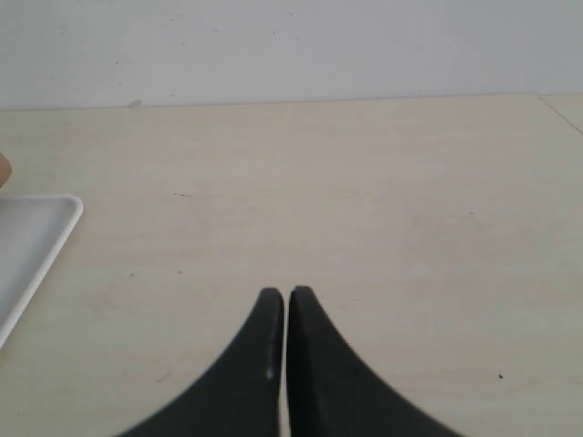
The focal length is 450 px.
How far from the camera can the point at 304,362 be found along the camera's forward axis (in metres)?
0.082

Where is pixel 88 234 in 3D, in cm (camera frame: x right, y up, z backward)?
(-18.8, -3.3, -42.1)

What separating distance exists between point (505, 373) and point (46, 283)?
1.147ft

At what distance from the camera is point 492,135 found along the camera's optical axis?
54.8 centimetres

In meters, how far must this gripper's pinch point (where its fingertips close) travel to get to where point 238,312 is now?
0.227

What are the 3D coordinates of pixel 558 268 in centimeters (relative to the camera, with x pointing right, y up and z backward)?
(21.4, -5.5, -36.2)

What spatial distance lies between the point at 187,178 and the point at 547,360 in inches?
14.54

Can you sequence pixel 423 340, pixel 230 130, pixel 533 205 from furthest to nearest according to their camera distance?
pixel 230 130 > pixel 533 205 > pixel 423 340

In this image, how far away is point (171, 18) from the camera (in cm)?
58.6

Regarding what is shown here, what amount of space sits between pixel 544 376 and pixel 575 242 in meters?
0.149

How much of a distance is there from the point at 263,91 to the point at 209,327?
40.3cm

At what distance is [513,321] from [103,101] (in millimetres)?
591

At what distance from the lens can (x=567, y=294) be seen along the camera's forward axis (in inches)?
13.36

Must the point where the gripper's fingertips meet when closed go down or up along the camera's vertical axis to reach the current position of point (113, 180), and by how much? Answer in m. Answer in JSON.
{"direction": "up", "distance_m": 0.052}

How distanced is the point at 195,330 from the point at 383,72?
1.483 feet

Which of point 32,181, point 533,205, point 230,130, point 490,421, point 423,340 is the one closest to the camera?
point 490,421

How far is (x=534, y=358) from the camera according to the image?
297 mm

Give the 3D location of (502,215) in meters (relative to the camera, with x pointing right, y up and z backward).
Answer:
(0.197, -0.015, -0.420)

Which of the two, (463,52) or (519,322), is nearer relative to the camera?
(519,322)

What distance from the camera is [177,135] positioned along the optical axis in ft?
1.923

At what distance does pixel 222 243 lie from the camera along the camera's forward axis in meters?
0.404

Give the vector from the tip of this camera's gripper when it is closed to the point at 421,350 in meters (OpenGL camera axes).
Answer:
(0.089, -0.071, -0.185)

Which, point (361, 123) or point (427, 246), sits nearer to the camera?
point (427, 246)

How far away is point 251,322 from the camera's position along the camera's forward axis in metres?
0.095

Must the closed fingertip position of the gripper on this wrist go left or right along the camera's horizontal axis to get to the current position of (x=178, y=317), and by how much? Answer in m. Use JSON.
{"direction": "left", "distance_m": 0.084}

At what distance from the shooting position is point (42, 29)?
0.594 metres

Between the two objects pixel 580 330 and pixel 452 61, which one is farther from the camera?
pixel 452 61
